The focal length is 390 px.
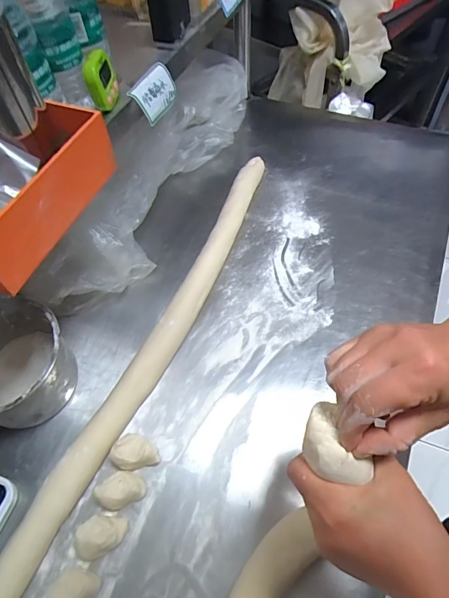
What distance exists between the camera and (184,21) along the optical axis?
0.612m

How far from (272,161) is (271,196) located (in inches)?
3.45

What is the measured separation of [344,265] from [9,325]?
1.752 ft

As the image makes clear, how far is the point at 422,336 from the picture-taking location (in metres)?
0.260

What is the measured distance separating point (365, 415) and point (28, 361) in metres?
0.503

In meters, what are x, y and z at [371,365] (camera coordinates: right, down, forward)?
(0.099, 0.044, 0.263)

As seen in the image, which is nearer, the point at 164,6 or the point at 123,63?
the point at 164,6

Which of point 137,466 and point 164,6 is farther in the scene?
point 164,6

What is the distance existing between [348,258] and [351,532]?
0.480 metres

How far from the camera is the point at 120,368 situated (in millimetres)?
587

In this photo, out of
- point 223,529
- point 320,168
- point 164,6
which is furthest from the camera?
point 320,168

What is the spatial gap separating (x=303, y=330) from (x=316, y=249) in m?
0.165

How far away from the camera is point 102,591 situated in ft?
1.456

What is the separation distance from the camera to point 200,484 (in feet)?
1.639

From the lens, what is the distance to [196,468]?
1.665 feet

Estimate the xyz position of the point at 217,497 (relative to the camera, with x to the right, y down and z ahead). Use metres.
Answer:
(-0.009, 0.249, 0.491)

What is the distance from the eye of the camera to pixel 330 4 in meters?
0.880

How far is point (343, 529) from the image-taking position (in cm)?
26.2

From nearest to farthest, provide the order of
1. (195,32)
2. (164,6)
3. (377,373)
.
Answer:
(377,373)
(164,6)
(195,32)

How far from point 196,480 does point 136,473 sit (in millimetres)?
78

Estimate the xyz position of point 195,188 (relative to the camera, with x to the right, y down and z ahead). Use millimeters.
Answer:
(-60, -230, 810)

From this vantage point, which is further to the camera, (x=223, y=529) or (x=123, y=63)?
(x=123, y=63)

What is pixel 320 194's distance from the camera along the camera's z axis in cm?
75.5
